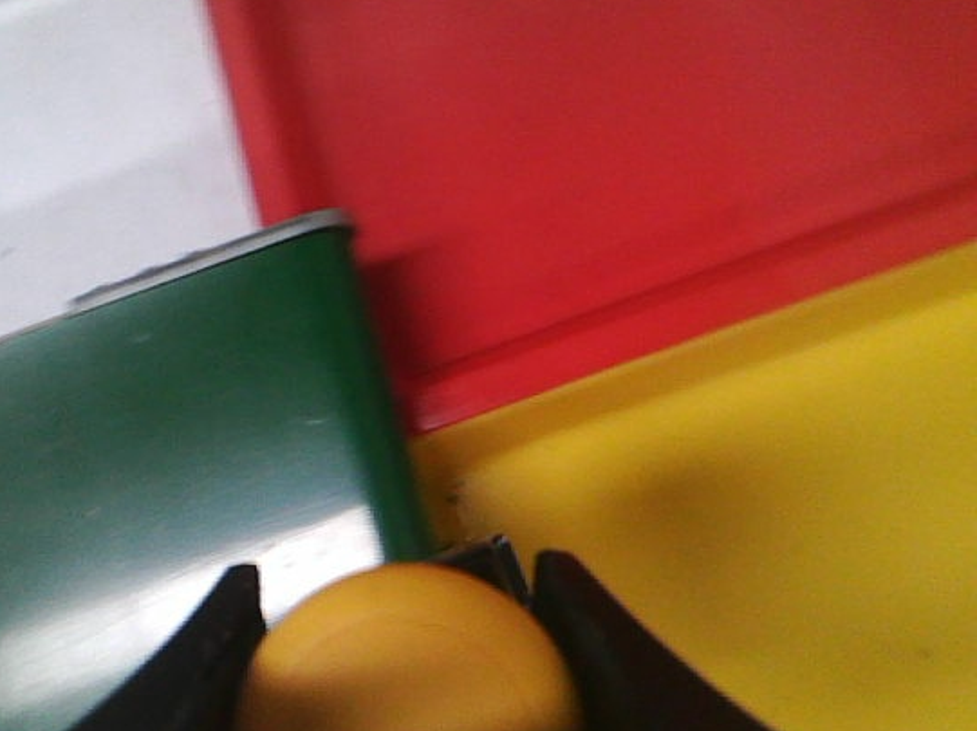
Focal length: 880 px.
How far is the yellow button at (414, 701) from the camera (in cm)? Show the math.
Actual size ≈ 3.4 cm
Endpoints: (241, 701), (576, 701)
Size in the image = 576 - 241 = 335 px
Distance from the camera = focal length * actual size / size in the image = 880 * 3.4 / 335 = 8.9 cm
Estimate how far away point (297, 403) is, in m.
0.235
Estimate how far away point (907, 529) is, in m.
0.271
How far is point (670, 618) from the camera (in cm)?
27.4
